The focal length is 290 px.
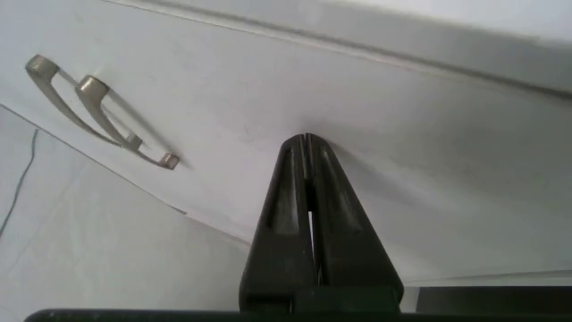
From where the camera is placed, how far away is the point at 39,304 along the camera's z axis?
85.1 cm

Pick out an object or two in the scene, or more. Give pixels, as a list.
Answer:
- handles (98, 106)
